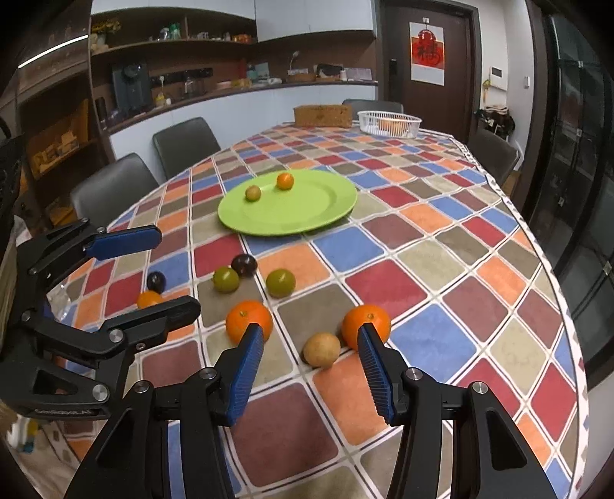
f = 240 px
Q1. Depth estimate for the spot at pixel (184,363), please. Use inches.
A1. From the viewpoint of this photo, the spot at pixel (184,363) is 7.1 inches away.

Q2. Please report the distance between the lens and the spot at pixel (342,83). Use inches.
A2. From the lens, the spot at pixel (342,83) is about 60.3 inches away.

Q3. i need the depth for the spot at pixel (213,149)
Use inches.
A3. From the lens, the spot at pixel (213,149) is about 44.7 inches away.

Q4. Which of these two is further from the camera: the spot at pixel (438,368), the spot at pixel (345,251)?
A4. Of the spot at pixel (438,368) and the spot at pixel (345,251), the one farther from the camera is the spot at pixel (345,251).

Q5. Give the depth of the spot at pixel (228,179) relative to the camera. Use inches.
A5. Looking through the camera, the spot at pixel (228,179) is about 19.7 inches away.

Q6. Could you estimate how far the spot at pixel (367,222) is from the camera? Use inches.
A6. The spot at pixel (367,222) has a depth from the camera of 12.9 inches.

